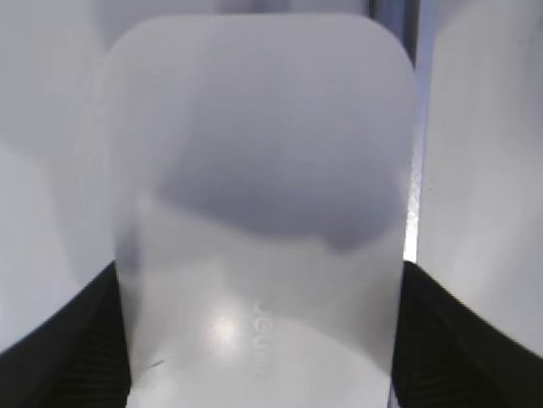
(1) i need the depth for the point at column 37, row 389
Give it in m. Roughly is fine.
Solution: 0.07 metres.
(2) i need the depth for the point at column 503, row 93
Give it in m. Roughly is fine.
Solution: 0.16 metres.
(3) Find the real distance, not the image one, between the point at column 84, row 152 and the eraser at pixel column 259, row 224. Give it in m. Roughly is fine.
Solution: 0.08 metres.
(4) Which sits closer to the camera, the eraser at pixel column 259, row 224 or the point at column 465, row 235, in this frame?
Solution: The eraser at pixel column 259, row 224.
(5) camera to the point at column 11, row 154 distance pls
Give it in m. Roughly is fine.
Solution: 0.15 metres.
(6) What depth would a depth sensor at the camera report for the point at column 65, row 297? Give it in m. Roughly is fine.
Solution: 0.17 metres.
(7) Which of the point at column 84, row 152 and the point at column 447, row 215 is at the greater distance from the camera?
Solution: The point at column 447, row 215.
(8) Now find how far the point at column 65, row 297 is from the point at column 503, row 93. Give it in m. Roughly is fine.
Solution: 0.16 metres.
